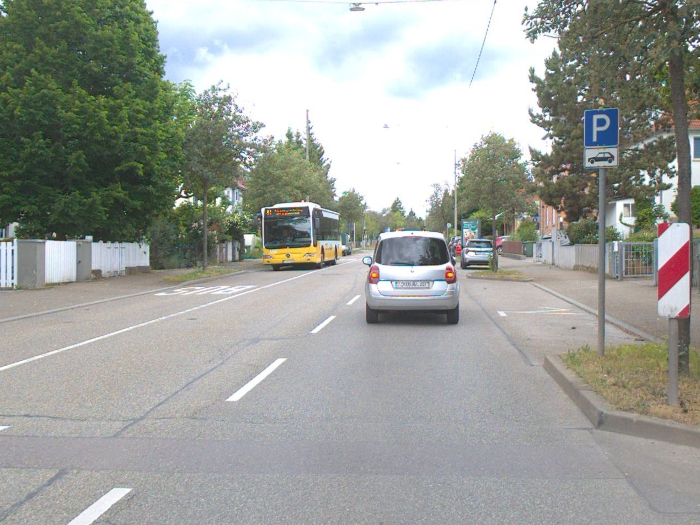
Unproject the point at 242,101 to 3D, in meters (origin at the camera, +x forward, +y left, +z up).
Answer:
(35.74, 4.28, 6.14)

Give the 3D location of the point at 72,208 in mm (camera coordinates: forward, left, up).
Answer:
(28296, 8706, 1620)

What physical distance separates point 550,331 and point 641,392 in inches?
259

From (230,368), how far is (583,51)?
207 inches

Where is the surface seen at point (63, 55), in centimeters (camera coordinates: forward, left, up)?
(2854, 909, 627)

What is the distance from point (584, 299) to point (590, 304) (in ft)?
5.12

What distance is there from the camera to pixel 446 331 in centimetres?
1389

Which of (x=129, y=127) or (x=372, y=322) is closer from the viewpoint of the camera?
(x=372, y=322)

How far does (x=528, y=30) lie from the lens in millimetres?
9689

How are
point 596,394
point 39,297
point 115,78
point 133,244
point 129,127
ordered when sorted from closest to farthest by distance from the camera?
point 596,394
point 39,297
point 129,127
point 115,78
point 133,244

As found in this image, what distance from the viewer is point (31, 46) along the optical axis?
2929cm

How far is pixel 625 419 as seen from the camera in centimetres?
712

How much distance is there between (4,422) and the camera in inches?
295

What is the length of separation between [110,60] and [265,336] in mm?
18168

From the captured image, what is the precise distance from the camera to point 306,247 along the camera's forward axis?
42.0m

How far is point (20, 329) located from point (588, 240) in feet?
82.2

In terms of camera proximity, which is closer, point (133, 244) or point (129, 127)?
point (129, 127)

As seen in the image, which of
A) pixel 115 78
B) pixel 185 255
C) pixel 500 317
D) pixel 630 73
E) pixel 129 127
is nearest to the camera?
pixel 630 73

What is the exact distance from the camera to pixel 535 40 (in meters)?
9.73

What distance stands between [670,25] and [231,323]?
941cm

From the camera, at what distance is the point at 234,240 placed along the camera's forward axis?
52.7 m

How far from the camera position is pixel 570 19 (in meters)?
9.47

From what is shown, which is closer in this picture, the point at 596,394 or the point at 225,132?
the point at 596,394
